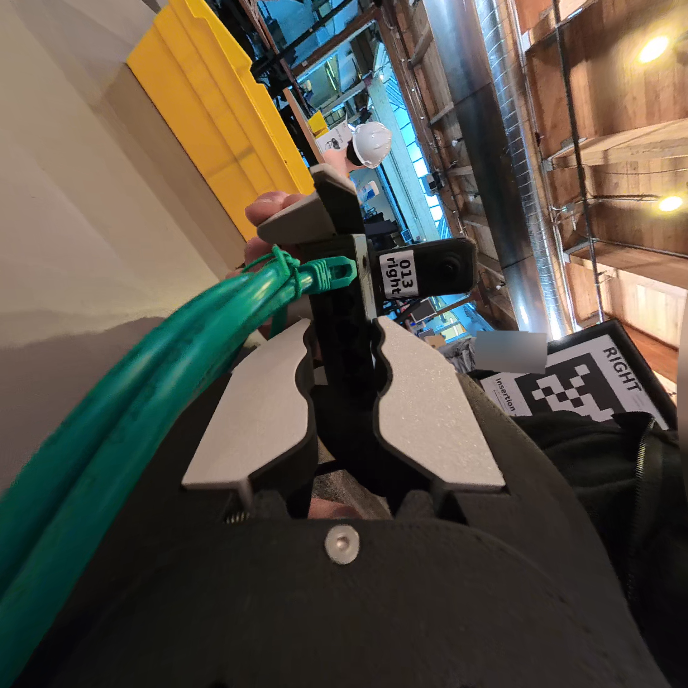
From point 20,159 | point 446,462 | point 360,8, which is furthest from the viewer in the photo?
point 360,8

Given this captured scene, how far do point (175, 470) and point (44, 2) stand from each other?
1.366 feet

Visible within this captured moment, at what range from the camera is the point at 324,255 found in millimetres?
130

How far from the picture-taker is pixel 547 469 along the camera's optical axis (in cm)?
6.5

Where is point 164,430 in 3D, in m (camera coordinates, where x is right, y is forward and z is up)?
(-0.042, 0.068, -0.020)

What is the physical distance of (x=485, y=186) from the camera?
3840mm

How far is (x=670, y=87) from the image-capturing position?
2333mm

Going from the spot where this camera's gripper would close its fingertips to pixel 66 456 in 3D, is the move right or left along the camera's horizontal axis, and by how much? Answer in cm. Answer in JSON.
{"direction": "left", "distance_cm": 5.5}

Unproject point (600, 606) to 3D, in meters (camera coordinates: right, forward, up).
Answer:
(0.040, 0.045, -0.041)

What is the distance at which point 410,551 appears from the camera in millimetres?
48

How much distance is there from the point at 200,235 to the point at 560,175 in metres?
4.71

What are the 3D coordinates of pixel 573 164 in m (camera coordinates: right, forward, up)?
(2.522, 3.176, 1.974)

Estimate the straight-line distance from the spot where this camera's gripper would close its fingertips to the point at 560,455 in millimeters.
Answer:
313

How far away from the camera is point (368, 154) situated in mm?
1551

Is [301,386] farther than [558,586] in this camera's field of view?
Yes

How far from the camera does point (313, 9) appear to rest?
4.41 meters

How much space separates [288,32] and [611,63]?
4.35m

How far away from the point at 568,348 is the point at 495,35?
152.65 inches

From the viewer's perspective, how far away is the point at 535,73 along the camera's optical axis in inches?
126.17

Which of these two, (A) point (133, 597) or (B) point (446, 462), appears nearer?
(A) point (133, 597)

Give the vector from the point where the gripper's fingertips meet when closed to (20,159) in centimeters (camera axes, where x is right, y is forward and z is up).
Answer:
(-18.7, 2.4, 9.6)

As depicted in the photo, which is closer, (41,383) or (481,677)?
(481,677)

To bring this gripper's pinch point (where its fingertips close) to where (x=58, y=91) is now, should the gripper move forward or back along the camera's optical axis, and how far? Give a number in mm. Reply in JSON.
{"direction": "forward", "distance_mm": 71}

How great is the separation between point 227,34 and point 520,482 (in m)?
0.57

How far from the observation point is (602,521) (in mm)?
240

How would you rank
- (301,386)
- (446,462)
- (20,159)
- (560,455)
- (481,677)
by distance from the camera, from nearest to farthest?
(481,677), (446,462), (301,386), (20,159), (560,455)

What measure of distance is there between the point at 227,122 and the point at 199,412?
0.38m
